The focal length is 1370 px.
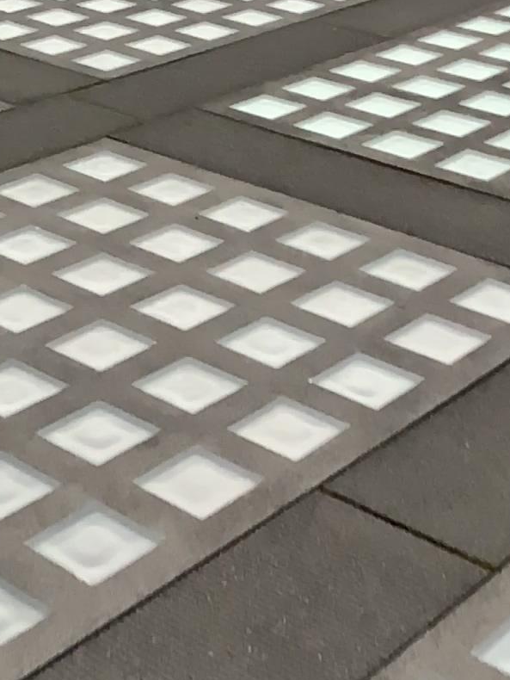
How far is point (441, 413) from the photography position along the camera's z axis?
2.82 metres

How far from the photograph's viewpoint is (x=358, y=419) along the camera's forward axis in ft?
9.12

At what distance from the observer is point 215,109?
4.55 metres

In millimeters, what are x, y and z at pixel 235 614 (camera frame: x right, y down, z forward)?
(-32, 449, 2219)

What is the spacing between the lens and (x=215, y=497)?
2527mm

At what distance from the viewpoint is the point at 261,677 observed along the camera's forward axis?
2071 mm

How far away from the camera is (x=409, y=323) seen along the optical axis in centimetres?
321

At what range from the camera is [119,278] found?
11.2 ft

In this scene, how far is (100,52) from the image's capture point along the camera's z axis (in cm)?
508

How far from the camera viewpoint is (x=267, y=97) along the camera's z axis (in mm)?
4659
